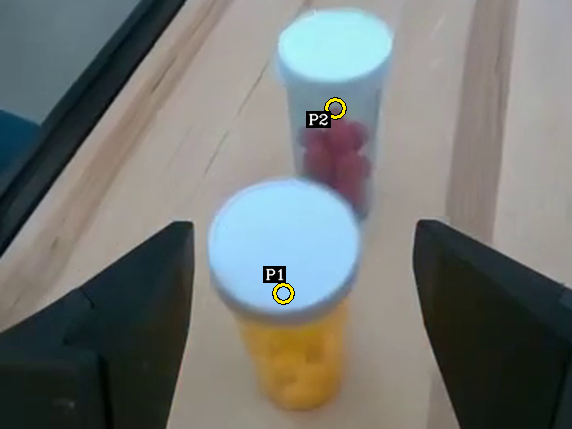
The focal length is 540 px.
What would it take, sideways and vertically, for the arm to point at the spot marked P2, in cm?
1.1 right; 2.1 up
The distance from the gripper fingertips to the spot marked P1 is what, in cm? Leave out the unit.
2.6
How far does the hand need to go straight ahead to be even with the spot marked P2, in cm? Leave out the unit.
2.0
